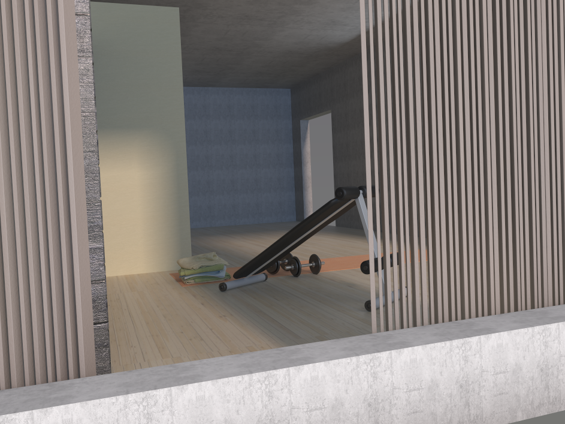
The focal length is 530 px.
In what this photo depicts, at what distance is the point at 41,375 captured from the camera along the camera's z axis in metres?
1.48

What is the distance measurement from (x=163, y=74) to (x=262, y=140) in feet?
19.4

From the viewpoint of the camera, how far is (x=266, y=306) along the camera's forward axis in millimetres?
3441

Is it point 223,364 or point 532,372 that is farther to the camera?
point 532,372

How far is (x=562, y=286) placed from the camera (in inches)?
83.9

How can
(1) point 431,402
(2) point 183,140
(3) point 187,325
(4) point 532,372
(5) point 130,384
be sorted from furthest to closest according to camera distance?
(2) point 183,140, (3) point 187,325, (4) point 532,372, (1) point 431,402, (5) point 130,384

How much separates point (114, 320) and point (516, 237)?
2316 millimetres

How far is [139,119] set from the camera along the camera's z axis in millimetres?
4957

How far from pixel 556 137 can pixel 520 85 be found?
0.26 m

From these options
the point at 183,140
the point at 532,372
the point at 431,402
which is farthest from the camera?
the point at 183,140

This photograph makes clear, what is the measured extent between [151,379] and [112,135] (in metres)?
3.81

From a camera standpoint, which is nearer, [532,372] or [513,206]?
[532,372]

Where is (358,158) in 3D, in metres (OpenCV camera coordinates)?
(1.22, -0.86, 8.51)

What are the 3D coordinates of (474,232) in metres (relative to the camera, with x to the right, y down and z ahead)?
(0.72, 0.08, 2.00)

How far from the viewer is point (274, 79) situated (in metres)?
10.0

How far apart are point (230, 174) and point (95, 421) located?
9.46m

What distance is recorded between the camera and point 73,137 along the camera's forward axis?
58.9 inches

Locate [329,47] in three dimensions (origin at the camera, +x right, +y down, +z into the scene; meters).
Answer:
(0.69, -2.43, 7.84)

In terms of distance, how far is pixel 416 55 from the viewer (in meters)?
1.87

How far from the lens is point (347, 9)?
613cm

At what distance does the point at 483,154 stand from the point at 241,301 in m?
2.07

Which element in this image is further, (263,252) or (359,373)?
(263,252)

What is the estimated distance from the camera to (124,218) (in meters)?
4.94
